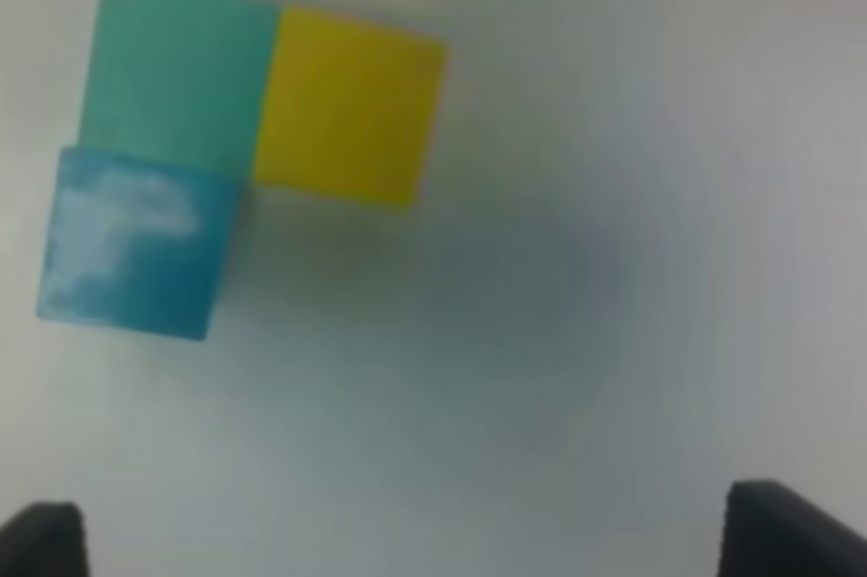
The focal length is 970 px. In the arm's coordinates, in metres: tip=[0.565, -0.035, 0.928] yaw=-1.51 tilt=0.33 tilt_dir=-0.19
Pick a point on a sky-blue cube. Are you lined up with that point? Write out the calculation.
Sky-blue cube: at (137, 242)
Going straight down, the gripper lands at: (303, 353)
Gap right in the image ≈ -0.043 m
Gap up in the image ≈ 0.034 m
Image right, in the arm's axes = (cos(yaw), sin(yaw)) = (cos(-1.51), sin(-1.51)) = (0.061, -0.998)
Image up, in the arm's axes = (-sin(yaw), cos(yaw)) = (0.998, 0.061)
Move = gap right × image right + gap up × image up = -0.043 × (0.061, -0.998) + 0.034 × (0.998, 0.061) = (0.031, 0.045) m
Target = tip + move = (0.565, -0.035) + (0.031, 0.045) = (0.596, 0.010) m
Distance to move = √(0.031² + 0.045²) = 0.055 m
Lined up (within 0.02 m)? 0.055 ≥ 0.02, so no
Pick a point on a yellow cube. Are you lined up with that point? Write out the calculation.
Yellow cube: at (350, 105)
Going straight down, the gripper lands at: (303, 353)
Gap right in the image ≈ 0.009 m
Gap up in the image ≈ 0.068 m
Image right, in the arm's axes = (cos(yaw), sin(yaw)) = (cos(-1.51), sin(-1.51)) = (0.061, -0.998)
Image up, in the arm's axes = (-sin(yaw), cos(yaw)) = (0.998, 0.061)
Move = gap right × image right + gap up × image up = 0.009 × (0.061, -0.998) + 0.068 × (0.998, 0.061) = (0.068, -0.005) m
Target = tip + move = (0.565, -0.035) + (0.068, -0.005) = (0.633, -0.040) m
Distance to move = √(0.068² + (-0.005)²) = 0.068 m
Lined up (within 0.02 m)? 0.068 ≥ 0.02, so no
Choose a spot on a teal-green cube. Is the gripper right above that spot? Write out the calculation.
Teal-green cube: at (180, 62)
Going straight down, the gripper lands at: (303, 353)
Gap right in the image ≈ -0.031 m
Gap up in the image ≈ 0.076 m
Image right, in the arm's axes = (cos(yaw), sin(yaw)) = (cos(-1.51), sin(-1.51)) = (0.061, -0.998)
Image up, in the arm's axes = (-sin(yaw), cos(yaw)) = (0.998, 0.061)
Move = gap right × image right + gap up × image up = -0.031 × (0.061, -0.998) + 0.076 × (0.998, 0.061) = (0.074, 0.036) m
Target = tip + move = (0.565, -0.035) + (0.074, 0.036) = (0.639, 0.001) m
Distance to move = √(0.074² + 0.036²) = 0.082 m
Lined up (within 0.02 m)? 0.082 ≥ 0.02, so no
